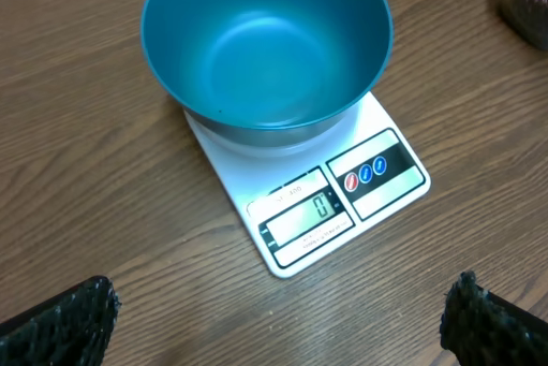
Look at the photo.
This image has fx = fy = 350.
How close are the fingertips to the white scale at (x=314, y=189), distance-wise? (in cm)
18.3 cm
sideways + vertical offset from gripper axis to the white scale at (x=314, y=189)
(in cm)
2.2 cm right; 6.0 cm down
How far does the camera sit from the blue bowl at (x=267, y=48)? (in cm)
29.6 cm
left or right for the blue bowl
left
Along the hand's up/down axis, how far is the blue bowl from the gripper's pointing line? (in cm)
3.7 cm up
